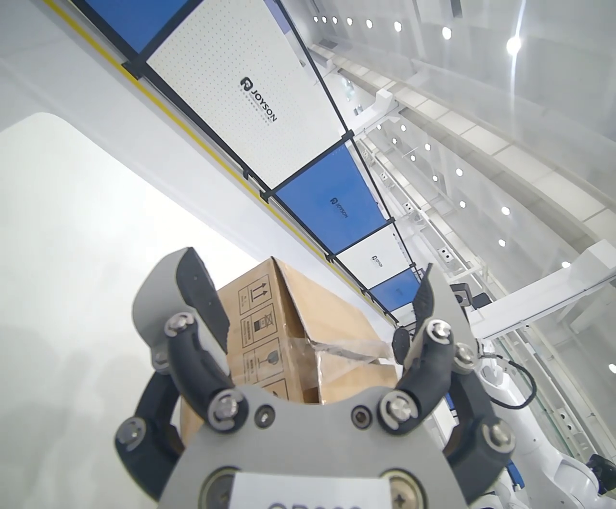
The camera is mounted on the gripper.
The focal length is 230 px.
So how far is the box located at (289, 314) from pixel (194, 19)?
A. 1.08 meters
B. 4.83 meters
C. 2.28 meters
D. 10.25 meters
C
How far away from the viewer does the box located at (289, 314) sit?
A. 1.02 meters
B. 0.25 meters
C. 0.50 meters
B
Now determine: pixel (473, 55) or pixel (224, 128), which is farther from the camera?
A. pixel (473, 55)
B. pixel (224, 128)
A
